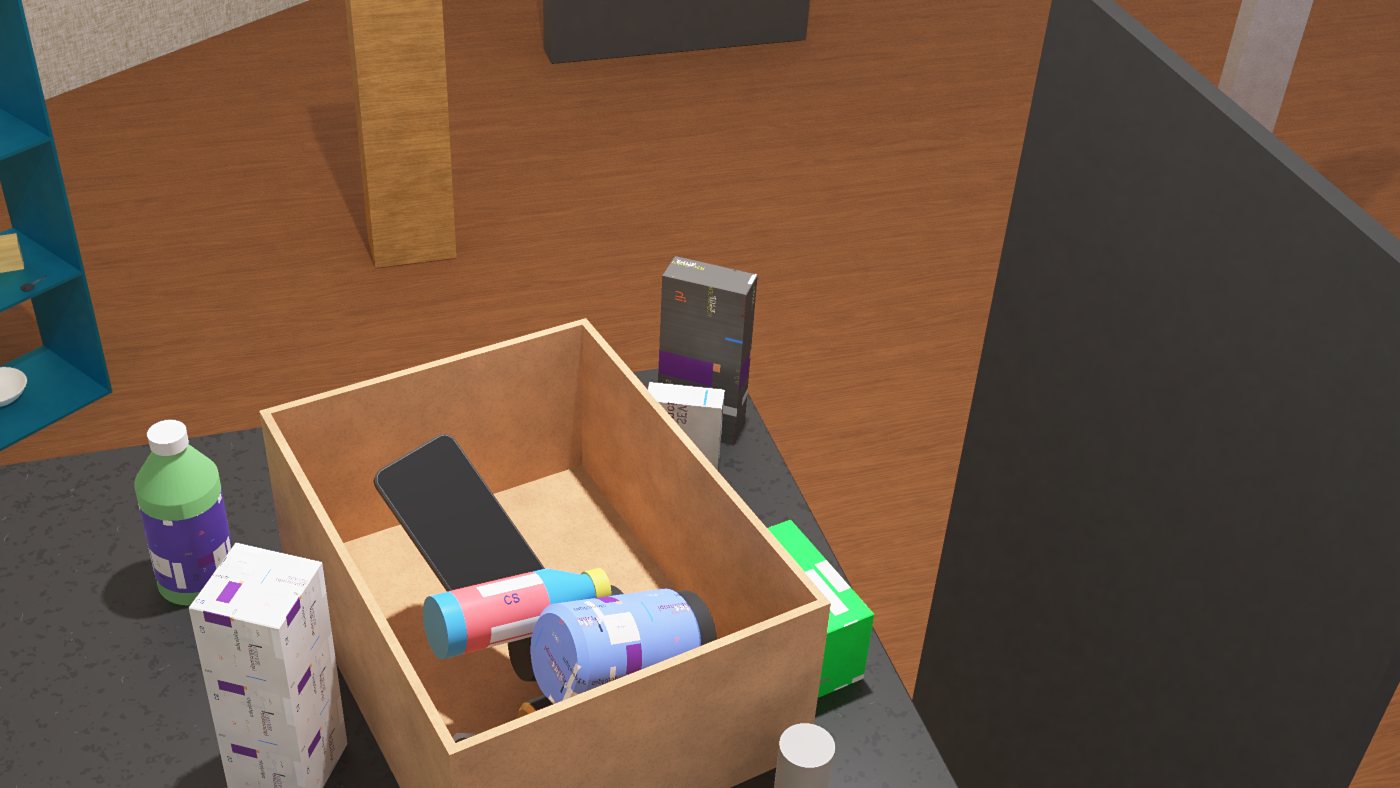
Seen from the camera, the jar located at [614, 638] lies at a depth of 1.1m.
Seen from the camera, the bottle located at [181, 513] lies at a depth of 1.3m.
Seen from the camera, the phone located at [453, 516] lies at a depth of 1.2m.
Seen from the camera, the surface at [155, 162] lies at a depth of 3.4m.
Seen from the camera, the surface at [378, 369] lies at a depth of 2.9m.
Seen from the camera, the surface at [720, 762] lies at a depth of 1.2m.
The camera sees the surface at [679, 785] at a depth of 1.2m.
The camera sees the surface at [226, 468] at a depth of 1.5m.
